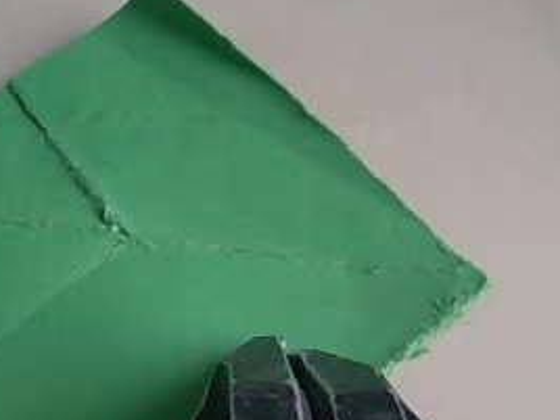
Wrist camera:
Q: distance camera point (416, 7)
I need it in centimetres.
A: About 14.5 cm from the camera.
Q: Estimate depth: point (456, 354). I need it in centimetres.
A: Roughly 10.5 cm from the viewpoint.
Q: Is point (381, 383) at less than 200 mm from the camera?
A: Yes
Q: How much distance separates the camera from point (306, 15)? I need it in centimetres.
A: 14.1 cm.
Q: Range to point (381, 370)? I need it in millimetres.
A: 104 mm from the camera.
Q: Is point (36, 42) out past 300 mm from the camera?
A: No
